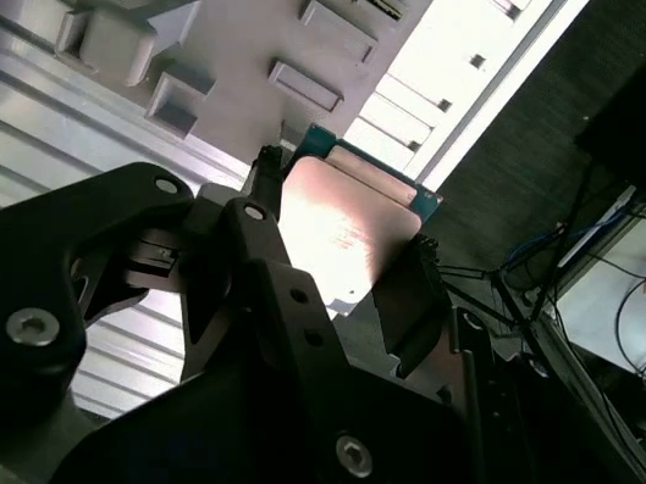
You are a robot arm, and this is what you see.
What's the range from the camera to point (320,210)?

14cm, roughly.

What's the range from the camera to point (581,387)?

115cm, roughly.

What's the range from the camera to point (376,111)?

39cm, roughly.

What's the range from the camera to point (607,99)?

125cm, roughly.

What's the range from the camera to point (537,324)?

116cm, roughly.

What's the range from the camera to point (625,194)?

111cm, roughly.

